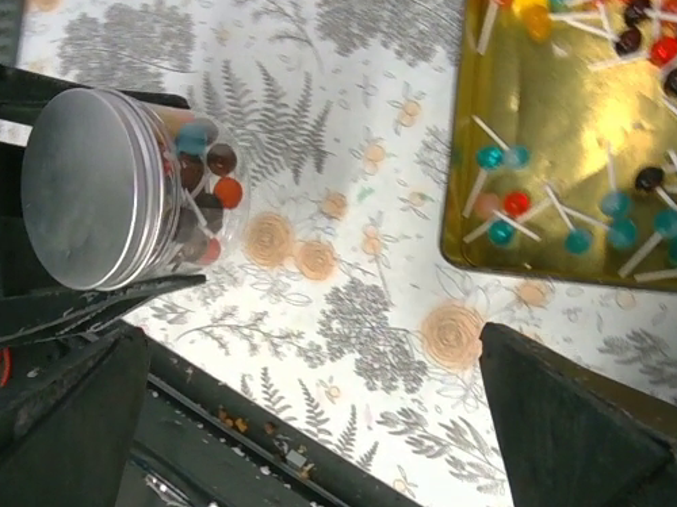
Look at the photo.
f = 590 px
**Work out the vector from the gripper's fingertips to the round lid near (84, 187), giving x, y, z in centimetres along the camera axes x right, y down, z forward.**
(-9.1, -4.9, 8.4)

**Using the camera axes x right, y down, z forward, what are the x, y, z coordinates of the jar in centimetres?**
(-6.8, -3.0, 21.6)

